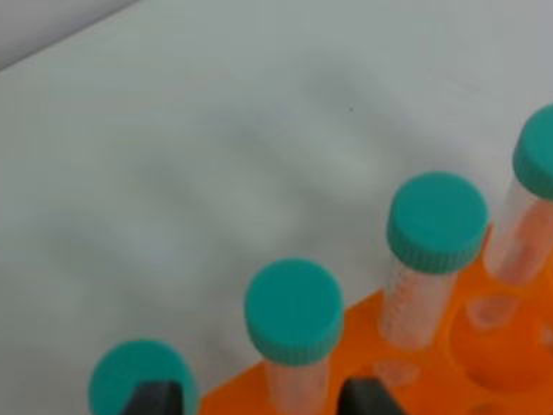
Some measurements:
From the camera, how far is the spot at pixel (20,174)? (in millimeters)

360 mm

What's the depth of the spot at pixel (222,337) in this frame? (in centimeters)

32.4 cm

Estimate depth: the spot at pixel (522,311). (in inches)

10.7 in

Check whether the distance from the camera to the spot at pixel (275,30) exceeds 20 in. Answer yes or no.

no

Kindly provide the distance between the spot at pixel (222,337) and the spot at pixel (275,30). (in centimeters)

15.2 cm

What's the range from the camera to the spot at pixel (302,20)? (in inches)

15.8 in

